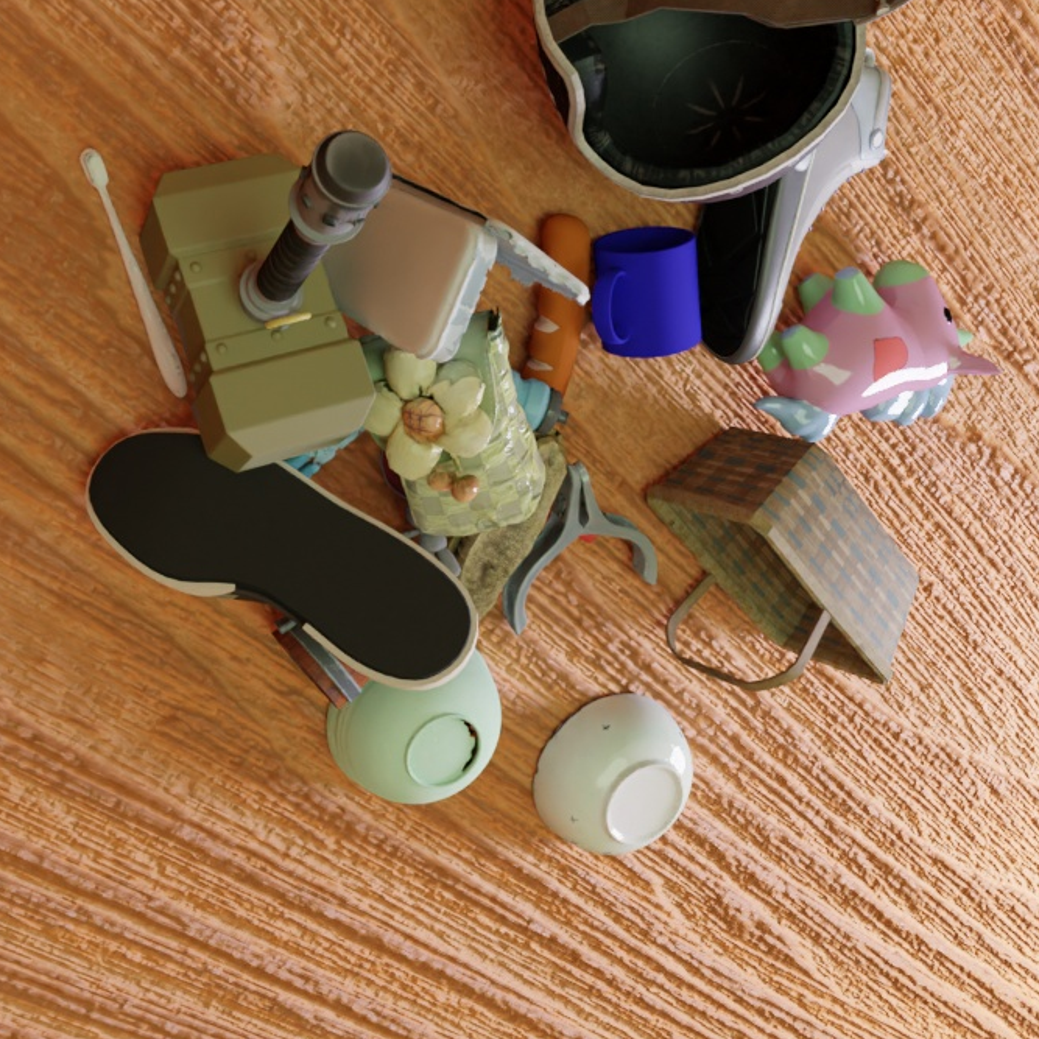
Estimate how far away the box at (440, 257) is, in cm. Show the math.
Edges: (392, 178), (583, 304)
True size parallel to the image plane ≈ 15.4 cm
Size in the image = √((583 - 392)² + (304 - 178)²) = 229 px
Focal length ≈ 1430 px
Distance from the camera = focal length · true size / size in the image = 1430 · 15.4 / 229 = 96.2 cm
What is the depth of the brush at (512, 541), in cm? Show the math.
Edges: (560, 436), (464, 591)
True size parallel to the image plane ≈ 14.7 cm
Size in the image = √((560 - 464)² + (591 - 436)²) = 182 px
Distance from the camera = focal length · true size / size in the image = 1430 · 14.7 / 182 = 115.5 cm
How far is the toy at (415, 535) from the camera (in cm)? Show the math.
Edges: (383, 474), (461, 570)
True size parallel to the image plane ≈ 9.6 cm
Size in the image = √((461 - 383)² + (570 - 474)²) = 124 px
Distance from the camera = focal length · true size / size in the image = 1430 · 9.6 / 124 = 110.7 cm
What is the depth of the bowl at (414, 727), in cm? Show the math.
Edges: (333, 758), (501, 709)
True size parallel to the image plane ≈ 14.4 cm
Size in the image = √((501 - 333)² + (758 - 709)²) = 175 px
Distance from the camera = focal length · true size / size in the image = 1430 · 14.4 / 175 = 117.7 cm
